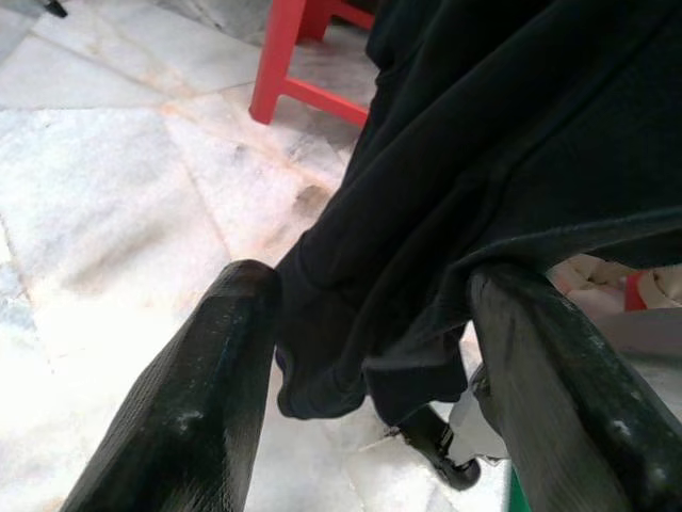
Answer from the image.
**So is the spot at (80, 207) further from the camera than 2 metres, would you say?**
no

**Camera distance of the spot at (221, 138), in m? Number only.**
0.847

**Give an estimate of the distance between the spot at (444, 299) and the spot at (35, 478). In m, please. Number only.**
0.672

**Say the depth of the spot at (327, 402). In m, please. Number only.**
0.230

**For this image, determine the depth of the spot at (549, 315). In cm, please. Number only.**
7.0

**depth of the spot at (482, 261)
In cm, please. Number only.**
9.4

